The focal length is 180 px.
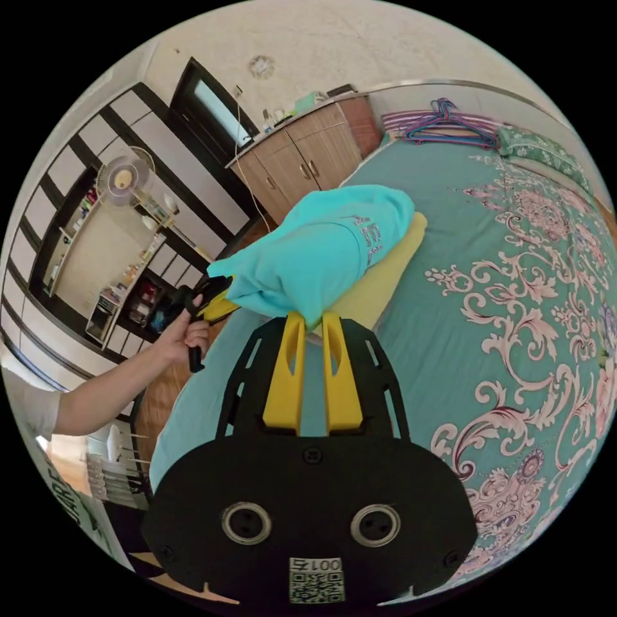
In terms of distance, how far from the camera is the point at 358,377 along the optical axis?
7.5cm

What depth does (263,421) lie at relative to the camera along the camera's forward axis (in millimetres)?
61

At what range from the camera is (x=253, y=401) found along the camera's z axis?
65mm

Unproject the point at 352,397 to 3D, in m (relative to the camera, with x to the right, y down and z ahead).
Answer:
(0.017, 0.033, 0.067)

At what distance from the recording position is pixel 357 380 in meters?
0.074

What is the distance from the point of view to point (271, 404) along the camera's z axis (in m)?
0.065

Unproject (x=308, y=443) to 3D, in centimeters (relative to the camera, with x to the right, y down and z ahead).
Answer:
(-0.1, 3.9, 4.8)

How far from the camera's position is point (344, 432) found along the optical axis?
5.8cm

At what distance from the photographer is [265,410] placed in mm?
63

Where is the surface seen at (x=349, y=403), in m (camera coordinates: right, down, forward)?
(0.015, 0.034, 0.065)

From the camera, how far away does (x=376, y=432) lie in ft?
0.181

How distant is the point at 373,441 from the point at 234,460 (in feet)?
0.143

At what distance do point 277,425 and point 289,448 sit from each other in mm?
14

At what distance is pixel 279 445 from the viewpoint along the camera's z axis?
0.047m
